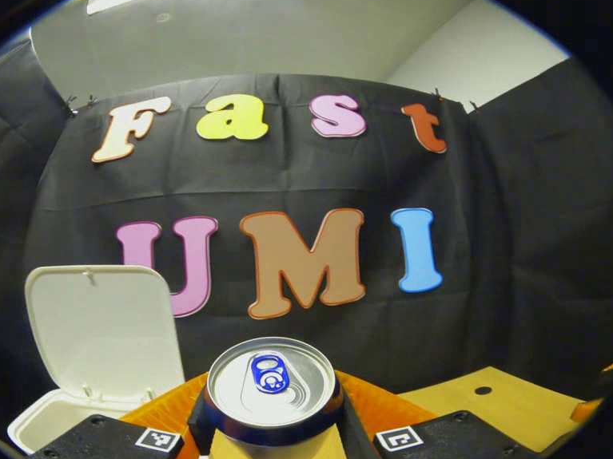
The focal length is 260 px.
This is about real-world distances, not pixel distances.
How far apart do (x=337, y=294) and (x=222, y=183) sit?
0.460 m

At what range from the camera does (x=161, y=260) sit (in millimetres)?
589

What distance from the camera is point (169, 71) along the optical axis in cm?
143.9

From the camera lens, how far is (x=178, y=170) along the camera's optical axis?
0.643 metres

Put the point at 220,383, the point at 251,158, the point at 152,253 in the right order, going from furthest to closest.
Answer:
the point at 251,158 > the point at 152,253 > the point at 220,383

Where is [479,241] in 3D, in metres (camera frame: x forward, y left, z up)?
(0.674, -0.556, -0.028)

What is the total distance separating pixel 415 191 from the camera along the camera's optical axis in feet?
2.328

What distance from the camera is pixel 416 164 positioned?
727 millimetres

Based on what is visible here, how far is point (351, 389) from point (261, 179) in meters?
0.644

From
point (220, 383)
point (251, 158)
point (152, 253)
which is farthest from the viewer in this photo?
point (251, 158)

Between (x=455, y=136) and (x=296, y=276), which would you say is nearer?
(x=296, y=276)

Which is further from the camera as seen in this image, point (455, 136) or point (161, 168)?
point (455, 136)

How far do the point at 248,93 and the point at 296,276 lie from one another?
0.717 metres

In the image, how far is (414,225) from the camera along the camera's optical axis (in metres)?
0.679

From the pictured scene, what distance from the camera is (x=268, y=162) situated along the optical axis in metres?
0.696

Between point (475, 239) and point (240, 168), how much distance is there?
0.755 m

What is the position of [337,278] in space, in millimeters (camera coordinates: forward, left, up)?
(649, -84, -144)

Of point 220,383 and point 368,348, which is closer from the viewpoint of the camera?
point 220,383

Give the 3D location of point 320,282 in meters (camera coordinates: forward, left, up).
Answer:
(0.642, -0.037, -0.155)

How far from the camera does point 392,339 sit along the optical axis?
0.625m

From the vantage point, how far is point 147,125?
663 mm

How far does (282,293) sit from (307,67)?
1.939 metres

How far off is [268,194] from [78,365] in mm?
602
